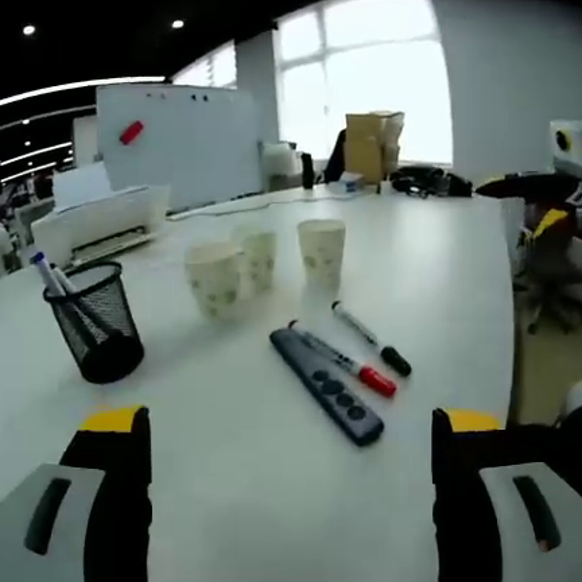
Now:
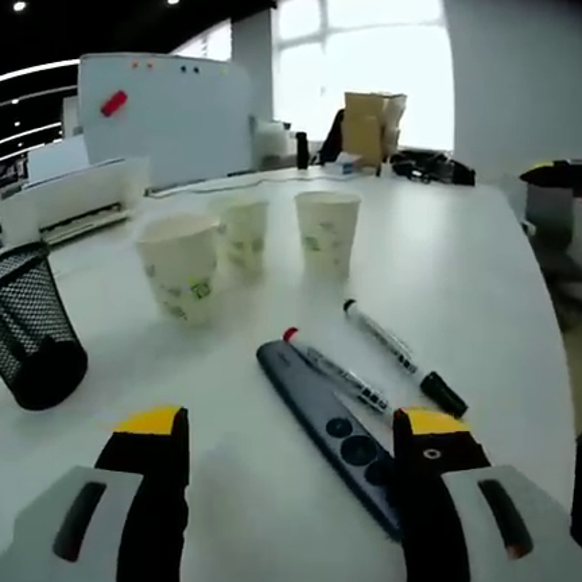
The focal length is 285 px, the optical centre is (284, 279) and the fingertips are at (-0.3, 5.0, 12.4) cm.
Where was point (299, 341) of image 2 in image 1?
[299, 328]
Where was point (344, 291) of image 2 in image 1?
[336, 296]
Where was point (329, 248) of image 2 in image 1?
[322, 265]
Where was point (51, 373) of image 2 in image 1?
[120, 356]
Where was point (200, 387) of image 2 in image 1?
[229, 361]
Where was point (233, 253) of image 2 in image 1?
[252, 270]
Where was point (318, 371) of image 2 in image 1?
[311, 347]
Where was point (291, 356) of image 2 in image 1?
[294, 338]
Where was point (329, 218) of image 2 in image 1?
[322, 243]
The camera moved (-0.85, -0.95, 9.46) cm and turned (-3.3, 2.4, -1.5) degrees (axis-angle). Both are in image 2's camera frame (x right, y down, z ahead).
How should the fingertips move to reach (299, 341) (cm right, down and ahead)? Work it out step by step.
In image 1: (299, 328)
Lens distortion: small
Without the rotation = (299, 328) rotated by (3.3, -2.4, 1.5) degrees = (286, 311)
Shift in y = 311 - 341 = -30 px
Pixels from centre = 311 - 279 = 32 px
Depth = (focal length * move down - pixels from centre * move ahead) / shift = (285 * (-0.95) - 32 * 9.46) / (-30) = (-270.75 - 302.72) / (-30) = -573.47 / (-30) = 19.1 cm
Right of the camera = (x - centre x) * depth / focal length = (299 - 284) * 19.1 / 285 = 1.0 cm
Down from the camera = (y - centre y) * depth / focal length = (341 - 279) * 19.1 / 285 = 4.2 cm
Offset = (right, down, depth) - fingertips = (1.0, 4.2, 19.1) - (-0.3, 5.0, 12.4) = (1.3, -0.8, 6.7) cm
Is that point where the fingertips would close? no
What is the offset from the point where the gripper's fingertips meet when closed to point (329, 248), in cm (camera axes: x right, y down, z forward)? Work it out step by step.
In image 1: (322, 265)
Lens distortion: small
Without the rotation = (322, 265) rotated by (3.3, -2.4, 1.5) degrees = (311, 249)
Shift in x = 311 - 329 = -18 px
Pixels from centre = 311 - 284 = 27 px
Depth = (focal length * move right - pixels from centre * move ahead) / shift = (285 * (-0.85) - 27 * 9.46) / (-18) = (-242.25 - 255.42) / (-18) = -497.67 / (-18) = 27.6 cm
Right of the camera = (x - centre x) * depth / focal length = (329 - 284) * 27.6 / 285 = 4.4 cm
Down from the camera = (y - centre y) * depth / focal length = (248 - 279) * 27.6 / 285 = -3.0 cm
Offset = (right, down, depth) - fingertips = (4.4, -3.0, 27.6) - (-0.3, 5.0, 12.4) = (4.7, -8.0, 15.2) cm
Is that point where the fingertips would close? no
